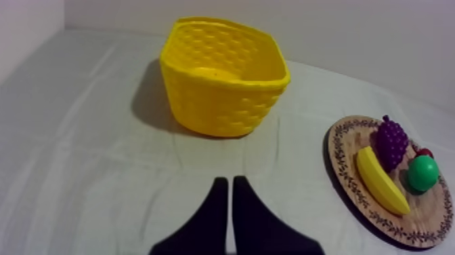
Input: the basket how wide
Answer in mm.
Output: Approx. 170 mm.
